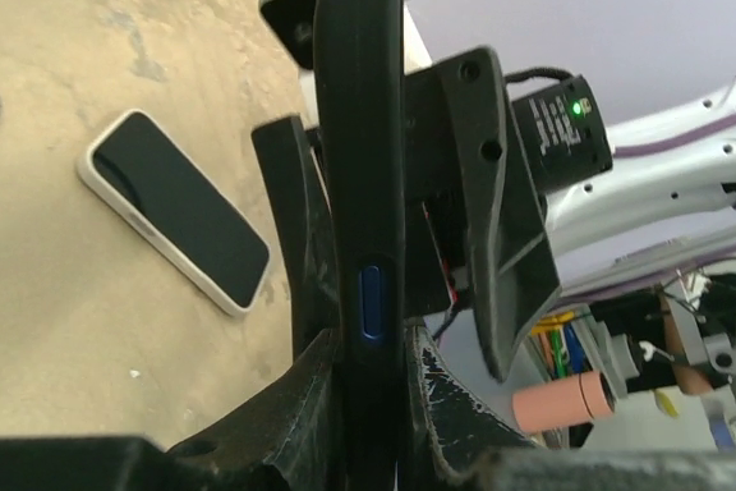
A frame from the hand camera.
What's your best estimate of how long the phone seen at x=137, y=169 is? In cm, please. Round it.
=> 15
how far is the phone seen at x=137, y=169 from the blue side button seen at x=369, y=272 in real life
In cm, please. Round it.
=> 31
